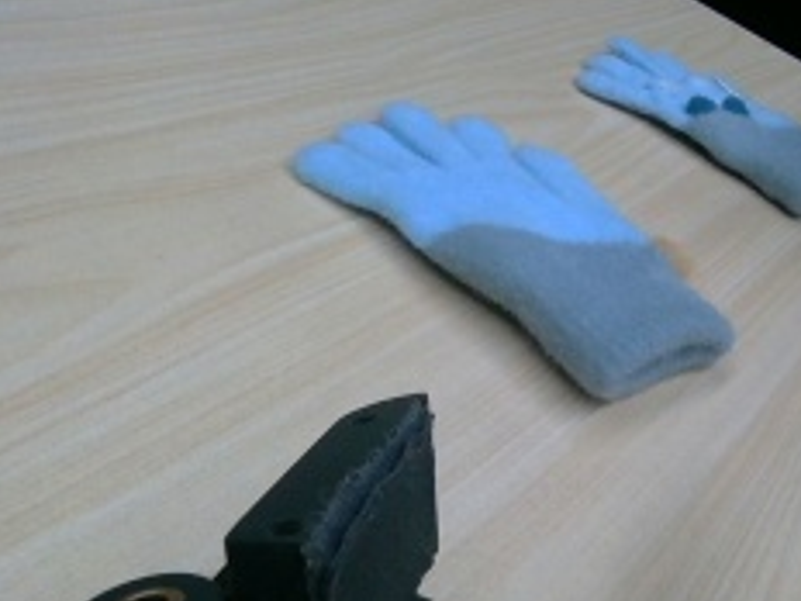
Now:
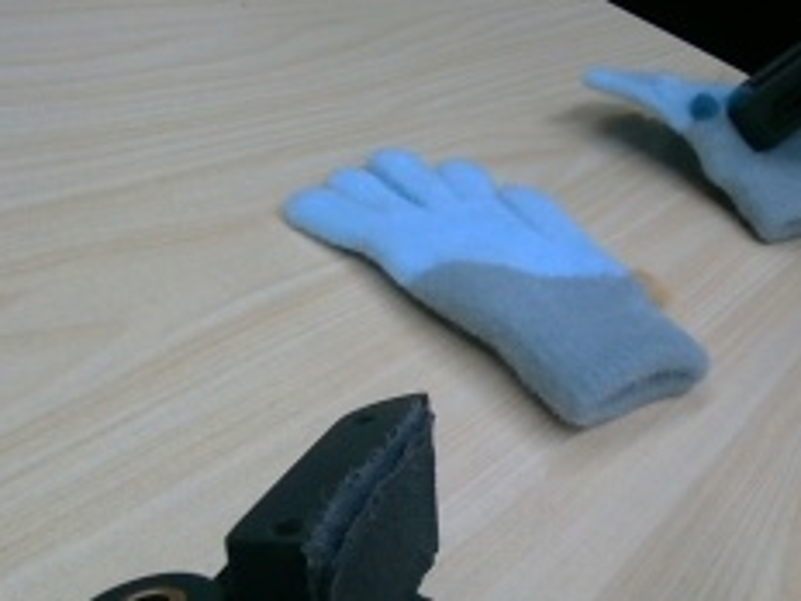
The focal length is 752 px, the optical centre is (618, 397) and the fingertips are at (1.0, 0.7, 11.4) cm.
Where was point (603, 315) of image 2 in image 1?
[627, 284]
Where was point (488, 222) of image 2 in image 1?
[506, 184]
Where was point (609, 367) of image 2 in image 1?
[637, 339]
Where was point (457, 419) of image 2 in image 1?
[478, 389]
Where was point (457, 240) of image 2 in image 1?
[475, 201]
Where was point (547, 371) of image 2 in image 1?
[572, 342]
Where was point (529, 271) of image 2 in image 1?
[550, 236]
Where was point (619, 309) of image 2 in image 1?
[643, 278]
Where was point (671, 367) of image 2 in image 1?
[697, 340]
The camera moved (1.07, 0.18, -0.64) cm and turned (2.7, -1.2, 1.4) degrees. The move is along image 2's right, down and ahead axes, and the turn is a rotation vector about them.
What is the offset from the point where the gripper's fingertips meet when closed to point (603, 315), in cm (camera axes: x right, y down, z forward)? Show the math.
Same point in image 1: (627, 284)
Lens distortion: small
With the camera's turn undone = (627, 284) rotated by (-2.7, 1.2, -1.4) degrees = (640, 320)
Parallax in x = 640 - 603 = 37 px
Pixels from centre = 640 - 618 = 22 px
Depth = (focal length * move right - pixels from centre * move ahead) / parallax = (752 * 1.07 - 22 * (-0.64)) / 37 = (804.64 - (-14.08)) / 37 = 818.72 / 37 = 22.1 cm
Right of the camera = (x - centre x) * depth / focal length = (603 - 618) * 22.1 / 752 = -0.4 cm
Down from the camera = (y - centre y) * depth / focal length = (315 - 397) * 22.1 / 752 = -2.4 cm
Offset = (right, down, depth) - fingertips = (-0.4, -2.4, 22.1) - (1.0, 0.7, 11.4) = (-1.4, -3.1, 10.7) cm
Between the fingers? no
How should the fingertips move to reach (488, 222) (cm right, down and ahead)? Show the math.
Same point in image 1: (506, 184)
Lens distortion: small
With the camera's turn undone = (506, 184) rotated by (-2.7, 1.2, -1.4) degrees = (519, 225)
Parallax in x = 519 - 488 = 31 px
Pixels from centre = 519 - 618 = -99 px
Depth = (focal length * move right - pixels from centre * move ahead) / parallax = (752 * 1.07 - (-99) * (-0.64)) / 31 = (804.64 - 63.36) / 31 = 741.28 / 31 = 23.9 cm
Right of the camera = (x - centre x) * depth / focal length = (488 - 618) * 23.9 / 752 = -4.1 cm
Down from the camera = (y - centre y) * depth / focal length = (222 - 397) * 23.9 / 752 = -5.6 cm
Offset = (right, down, depth) - fingertips = (-4.1, -5.6, 23.9) - (1.0, 0.7, 11.4) = (-5.1, -6.3, 12.5) cm
Between the fingers? no
